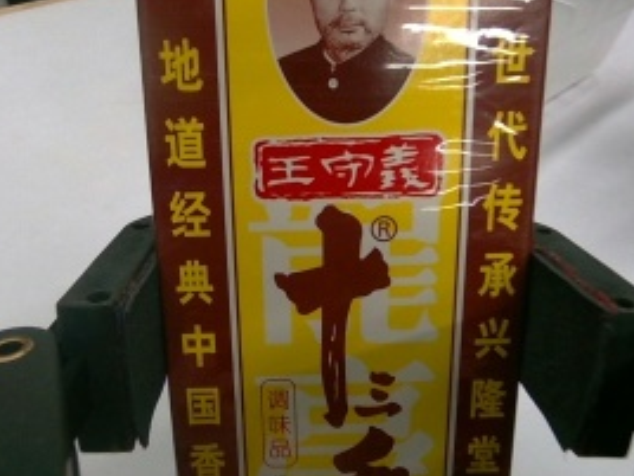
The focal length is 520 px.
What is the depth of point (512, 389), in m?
0.083
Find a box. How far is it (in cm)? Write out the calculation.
Location: (346, 143)
Endpoints: (157, 220), (531, 220)
Apparent size = 531 - 157 = 374 px
True size ~ 5.6 cm
Distance = focal length * true size / apparent size = 520 * 5.6 / 374 = 7.8 cm
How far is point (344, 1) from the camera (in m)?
0.070
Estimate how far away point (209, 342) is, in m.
0.081
